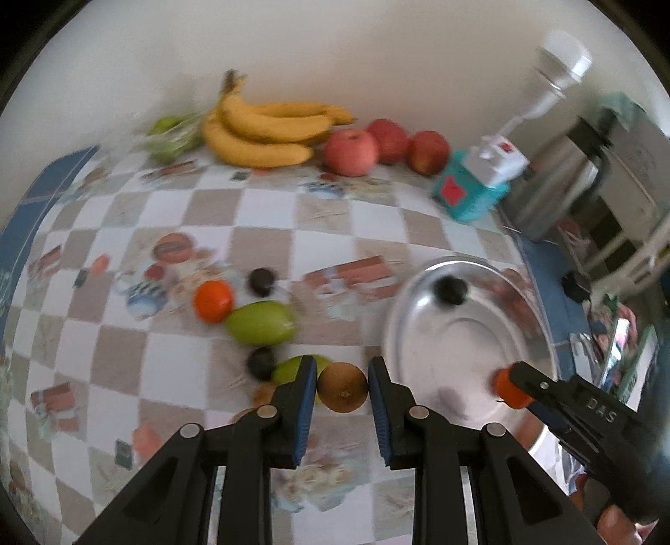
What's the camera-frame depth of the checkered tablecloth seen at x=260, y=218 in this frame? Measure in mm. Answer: 265
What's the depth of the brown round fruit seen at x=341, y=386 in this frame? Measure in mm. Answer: 115
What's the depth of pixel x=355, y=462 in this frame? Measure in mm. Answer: 177
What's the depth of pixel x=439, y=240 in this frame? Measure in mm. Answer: 311
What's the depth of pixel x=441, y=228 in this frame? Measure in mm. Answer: 325
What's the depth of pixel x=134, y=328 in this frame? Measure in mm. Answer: 183
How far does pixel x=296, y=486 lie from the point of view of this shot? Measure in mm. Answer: 158
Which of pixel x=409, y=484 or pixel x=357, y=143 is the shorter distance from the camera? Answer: pixel x=409, y=484
